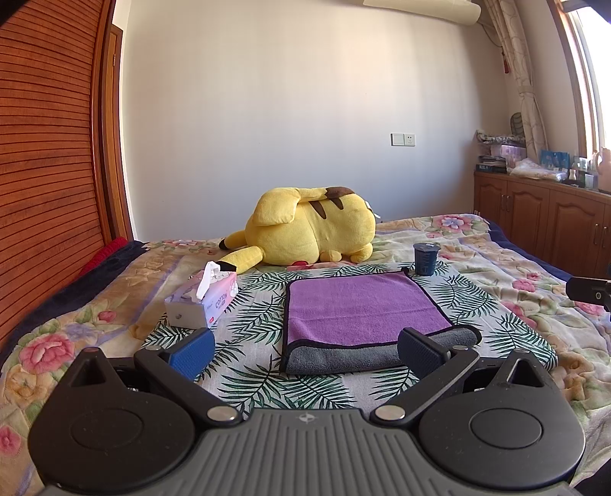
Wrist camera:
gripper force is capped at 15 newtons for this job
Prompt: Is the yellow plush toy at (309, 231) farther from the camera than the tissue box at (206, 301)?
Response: yes

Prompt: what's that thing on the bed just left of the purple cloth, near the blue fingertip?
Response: it's a box of tissues with one tissue sticking out of the top.

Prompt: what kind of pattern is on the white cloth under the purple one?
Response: it has a dark green palm or fern leaf print.

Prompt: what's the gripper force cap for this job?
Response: 15 newtons

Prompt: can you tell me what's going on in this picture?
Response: a black two-fingered gripper is facing a bed with flowery bedding, where a yellow plush toy, a tissue box, a dark cup and a purple cloth are laid out, with wooden cabinets by the window.

